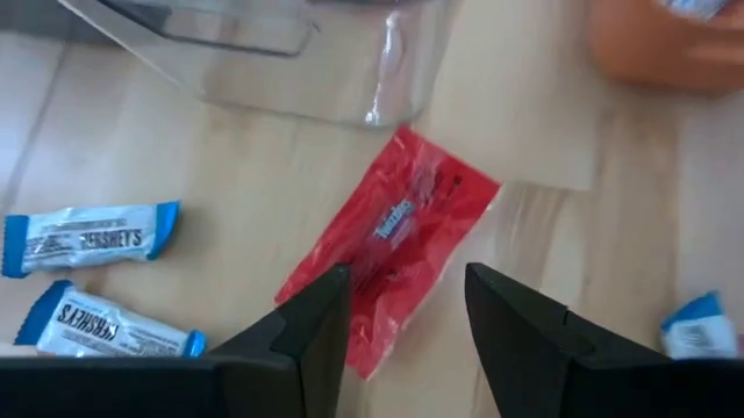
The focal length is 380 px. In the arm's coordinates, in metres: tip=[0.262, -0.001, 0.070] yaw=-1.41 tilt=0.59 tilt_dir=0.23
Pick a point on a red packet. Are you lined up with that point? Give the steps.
Red packet: at (390, 246)
Spot straight below the gripper: (405, 288)
Gap right in the image ≈ -0.007 m
Gap up in the image ≈ 0.020 m
Image right, in the arm's axes = (cos(yaw), sin(yaw)) = (cos(-1.41), sin(-1.41)) = (0.160, -0.987)
Image up, in the arm's axes = (-sin(yaw), cos(yaw)) = (0.987, 0.160)
Move = gap right * image right + gap up * image up = -0.007 * (0.160, -0.987) + 0.020 * (0.987, 0.160) = (0.019, 0.010) m
Goal = tip + move = (0.262, -0.001) + (0.019, 0.010) = (0.281, 0.009) m
Length of the move = sqrt(0.019^2 + 0.010^2) = 0.021 m
Lined up (within 0.02 m)? 0.021 >= 0.02, so no
